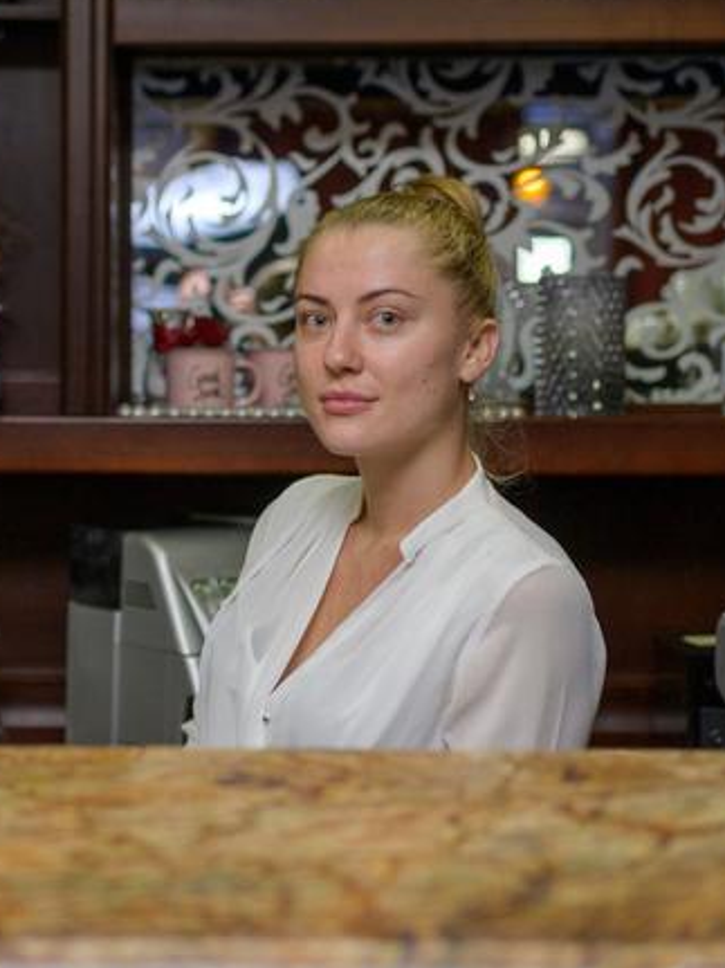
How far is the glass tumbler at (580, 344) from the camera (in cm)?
305.5
